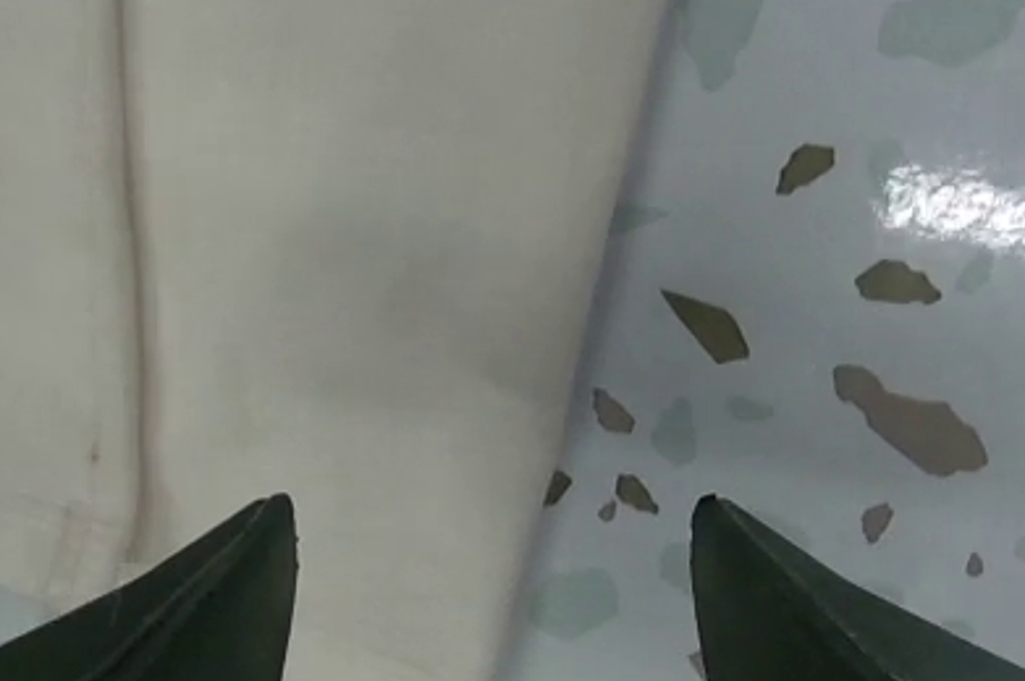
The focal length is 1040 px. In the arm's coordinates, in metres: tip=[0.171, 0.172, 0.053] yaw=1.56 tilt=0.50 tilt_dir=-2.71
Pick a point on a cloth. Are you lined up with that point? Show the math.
Cloth: at (140, 124)
Where the gripper would land: (551, 394)
Error right in the image ≈ -0.075 m
Error up in the image ≈ 0.047 m
Image right, in the arm's axes = (cos(yaw), sin(yaw)) = (cos(1.56), sin(1.56)) = (0.011, 1.000)
Image up, in the arm's axes = (-sin(yaw), cos(yaw)) = (-1.000, 0.011)
Move = error right × image right + error up × image up = -0.075 × (0.011, 1.000) + 0.047 × (-1.000, 0.011) = (-0.048, -0.074) m
Target = tip + move = (0.171, 0.172) + (-0.048, -0.074) = (0.123, 0.098) m
Distance to move = √((-0.048)² + (-0.074)²) = 0.088 m
Lined up (within 0.02 m)? 0.088 ≥ 0.02, so no
